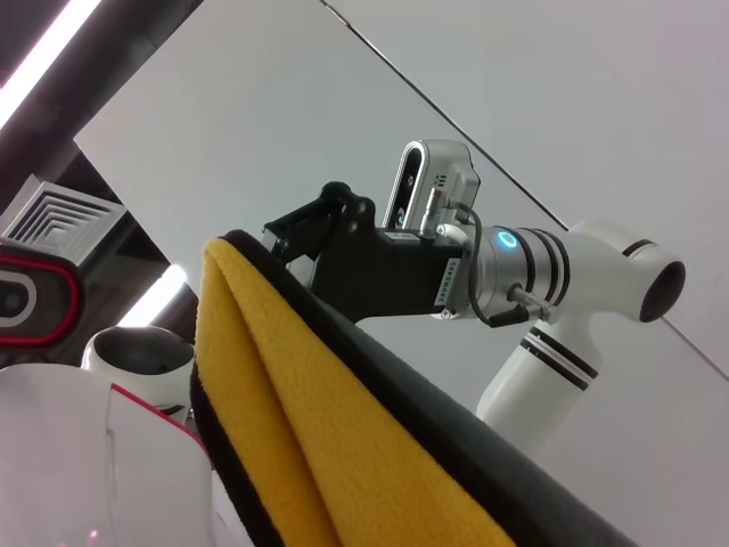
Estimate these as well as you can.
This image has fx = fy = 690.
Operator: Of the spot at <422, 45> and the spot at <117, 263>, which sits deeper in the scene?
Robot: The spot at <117, 263> is more distant.
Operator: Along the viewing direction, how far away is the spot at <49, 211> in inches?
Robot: I'd say 121.0 inches.
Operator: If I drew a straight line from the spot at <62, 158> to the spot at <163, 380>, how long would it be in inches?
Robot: Around 127.5 inches.
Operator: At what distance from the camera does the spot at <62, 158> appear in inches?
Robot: The camera is 132.2 inches from the spot at <62, 158>.
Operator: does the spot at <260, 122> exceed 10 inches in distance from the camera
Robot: Yep.
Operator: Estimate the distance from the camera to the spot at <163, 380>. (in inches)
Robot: Approximately 19.1 inches.
